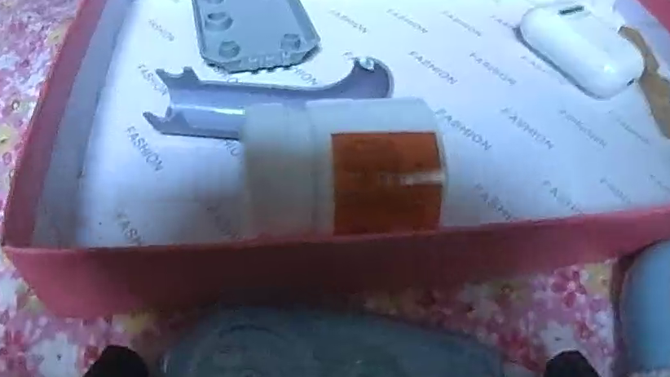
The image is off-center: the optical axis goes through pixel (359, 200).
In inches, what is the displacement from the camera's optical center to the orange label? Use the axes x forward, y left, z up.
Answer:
(4.0, 0.0, 0.4)
